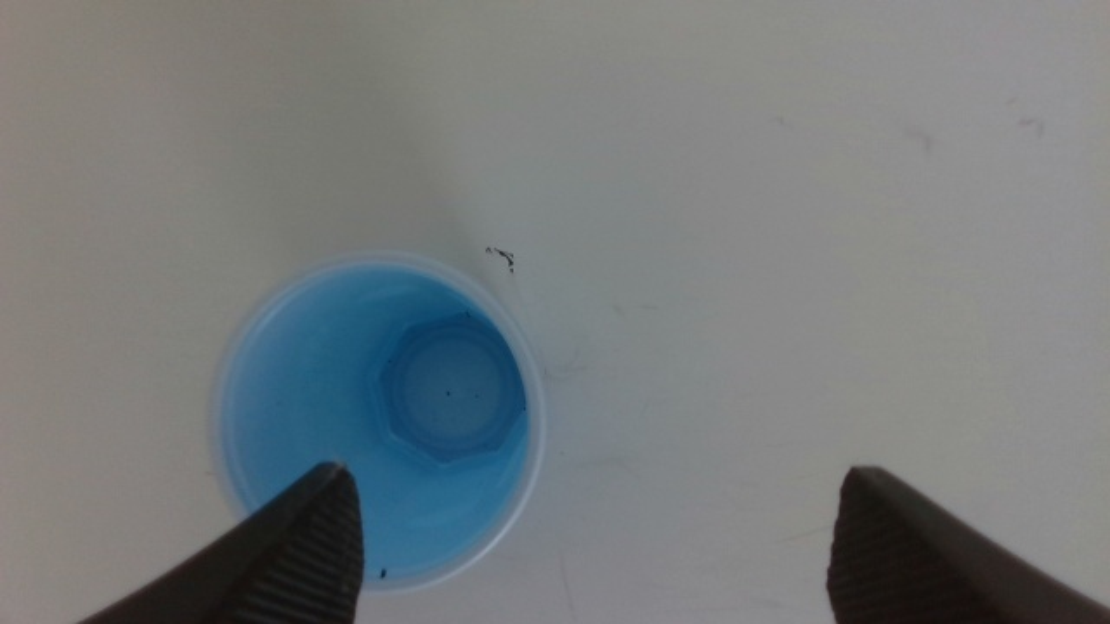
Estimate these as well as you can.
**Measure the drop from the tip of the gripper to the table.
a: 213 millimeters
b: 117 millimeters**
b

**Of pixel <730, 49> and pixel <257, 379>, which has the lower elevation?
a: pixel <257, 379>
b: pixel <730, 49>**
b

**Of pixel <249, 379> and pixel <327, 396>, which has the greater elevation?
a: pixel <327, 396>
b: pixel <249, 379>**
b

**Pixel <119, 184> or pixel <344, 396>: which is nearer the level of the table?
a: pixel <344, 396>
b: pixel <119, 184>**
b

